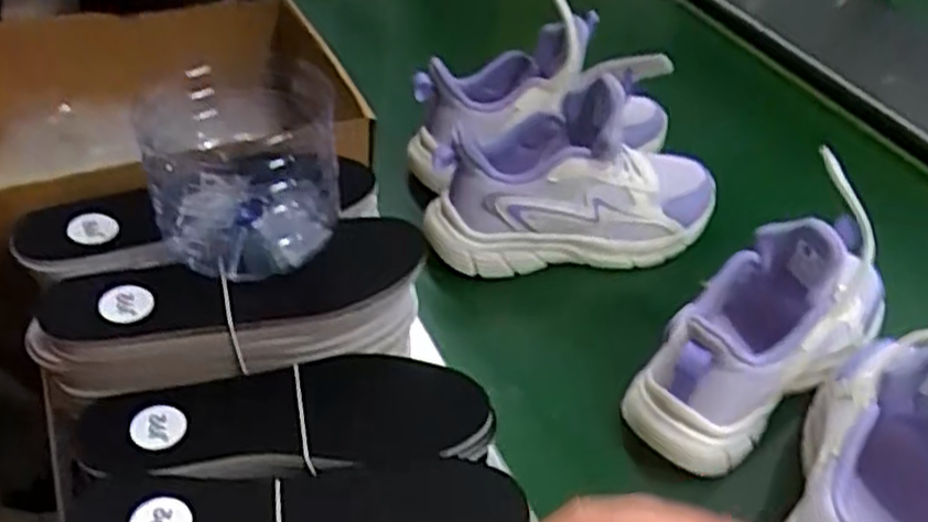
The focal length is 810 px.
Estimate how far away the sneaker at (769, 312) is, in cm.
51.7
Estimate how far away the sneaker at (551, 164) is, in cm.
61.5
